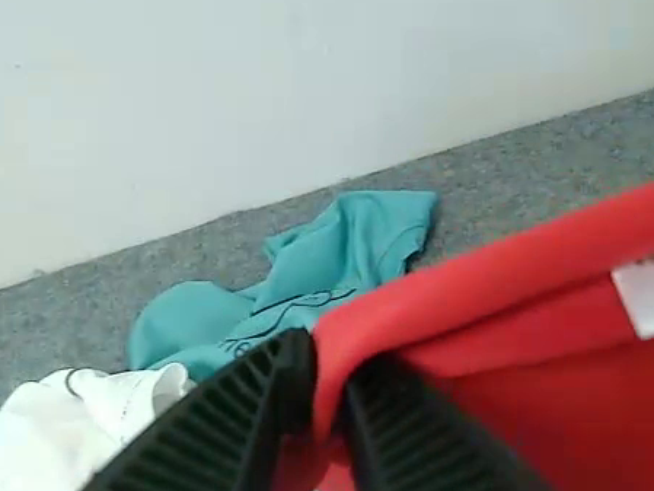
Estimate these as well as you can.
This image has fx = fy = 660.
Question: What's the distance to the surface at (325, 76) from the camera position? Give it in centimetres. Format: JSON
Answer: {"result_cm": 50.8}

Question: Next: the surface at (102, 316) or the surface at (238, 347), which is closer to the camera? Format: JSON
Answer: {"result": "surface at (238, 347)"}

Question: For the log: distance between the surface at (102, 316) and the surface at (238, 347)? Give it in centimetres. Format: JSON
Answer: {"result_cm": 17.7}

Question: Which sits further from the lens, the surface at (198, 299) or the surface at (9, 270)? Format: JSON
Answer: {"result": "surface at (9, 270)"}

Question: i need the depth for the surface at (32, 198)
Give it in centimetres. Format: JSON
Answer: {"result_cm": 55.2}

Question: Depth estimate for the surface at (280, 241), please. Give it in centimetres. Format: JSON
Answer: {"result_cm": 53.2}

Question: What is the direct line distance between the surface at (198, 299) and the surface at (32, 198)? Give it in centimetres. Format: JSON
Answer: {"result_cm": 17.7}

